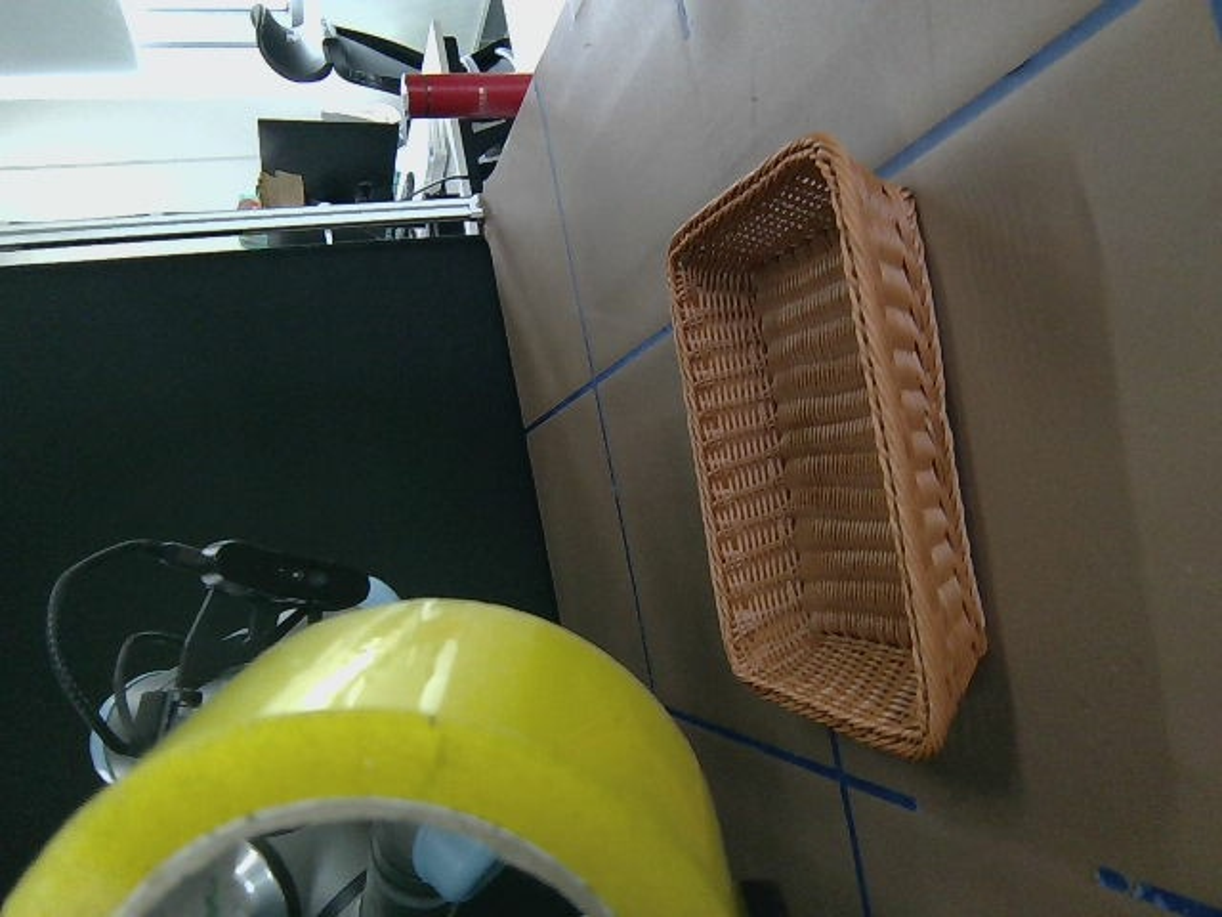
Physically, the yellow basket seen at (846,591) is about 343 mm in length.
